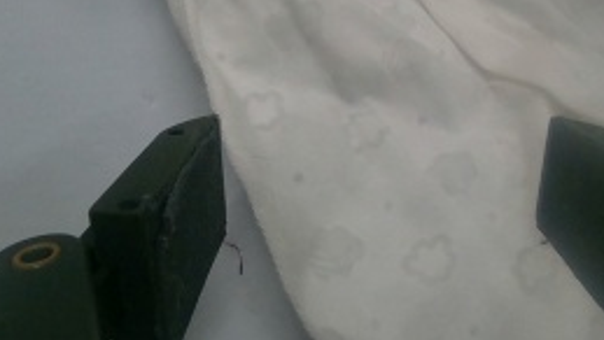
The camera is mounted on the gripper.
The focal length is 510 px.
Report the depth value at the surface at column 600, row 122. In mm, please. 166 millimetres.
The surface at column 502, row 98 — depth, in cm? Around 18.1 centimetres.
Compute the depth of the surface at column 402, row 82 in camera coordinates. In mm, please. 167 millimetres from the camera.
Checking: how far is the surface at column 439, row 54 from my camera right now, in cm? About 18.1 centimetres.
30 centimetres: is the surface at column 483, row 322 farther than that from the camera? No.
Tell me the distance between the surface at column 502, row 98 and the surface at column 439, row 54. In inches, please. It comes to 1.1 inches.
